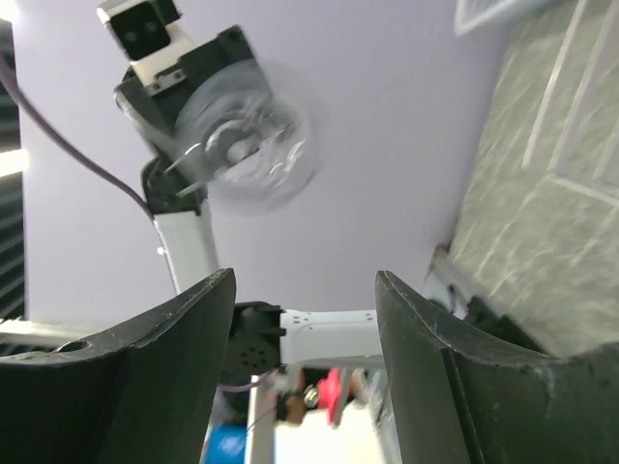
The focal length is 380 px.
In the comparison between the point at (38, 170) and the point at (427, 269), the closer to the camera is the point at (38, 170).
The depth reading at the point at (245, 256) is 821 millimeters.
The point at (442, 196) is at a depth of 808 millimeters.
